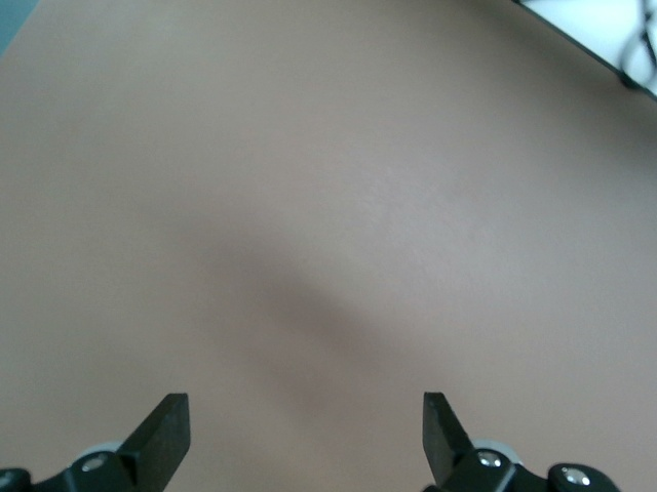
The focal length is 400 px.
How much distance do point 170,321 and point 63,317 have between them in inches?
5.45

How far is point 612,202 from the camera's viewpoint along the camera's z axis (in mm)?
417

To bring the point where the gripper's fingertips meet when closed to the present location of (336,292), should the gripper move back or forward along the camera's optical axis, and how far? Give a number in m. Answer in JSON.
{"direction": "forward", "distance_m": 0.282}

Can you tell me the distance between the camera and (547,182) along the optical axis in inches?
16.68

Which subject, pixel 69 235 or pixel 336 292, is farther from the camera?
pixel 69 235

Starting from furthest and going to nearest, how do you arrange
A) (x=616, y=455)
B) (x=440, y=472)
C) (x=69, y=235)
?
1. (x=69, y=235)
2. (x=616, y=455)
3. (x=440, y=472)

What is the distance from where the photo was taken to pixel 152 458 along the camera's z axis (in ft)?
0.396

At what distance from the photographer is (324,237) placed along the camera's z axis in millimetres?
448

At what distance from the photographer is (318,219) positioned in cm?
44.8

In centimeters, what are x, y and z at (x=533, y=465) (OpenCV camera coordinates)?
(21.7, 23.2, 42.4)

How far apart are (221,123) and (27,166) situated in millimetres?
252

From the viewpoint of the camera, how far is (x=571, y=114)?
0.422 meters

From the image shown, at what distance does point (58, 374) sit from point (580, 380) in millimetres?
600

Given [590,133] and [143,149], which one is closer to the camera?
[590,133]

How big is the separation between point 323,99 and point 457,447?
40.7cm

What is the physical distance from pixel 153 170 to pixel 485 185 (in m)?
0.380

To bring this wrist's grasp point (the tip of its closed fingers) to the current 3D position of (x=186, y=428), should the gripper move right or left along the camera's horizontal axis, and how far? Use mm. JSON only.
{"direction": "left", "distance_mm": 44}

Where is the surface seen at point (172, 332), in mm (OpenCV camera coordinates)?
(-186, 97, 465)

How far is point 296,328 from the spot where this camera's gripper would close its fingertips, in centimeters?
28.9

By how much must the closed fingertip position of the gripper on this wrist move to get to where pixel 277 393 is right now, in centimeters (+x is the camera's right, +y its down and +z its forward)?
(-5.1, 10.1, 28.8)

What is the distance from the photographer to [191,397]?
1.517 feet

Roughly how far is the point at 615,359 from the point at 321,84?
43.5cm

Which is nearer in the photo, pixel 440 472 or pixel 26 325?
pixel 440 472

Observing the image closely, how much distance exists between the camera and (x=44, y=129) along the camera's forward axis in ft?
1.585

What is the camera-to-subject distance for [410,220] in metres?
0.438

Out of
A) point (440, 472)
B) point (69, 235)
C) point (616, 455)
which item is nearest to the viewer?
point (440, 472)

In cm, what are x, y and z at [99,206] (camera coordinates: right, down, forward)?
(-28.0, -5.3, 47.6)
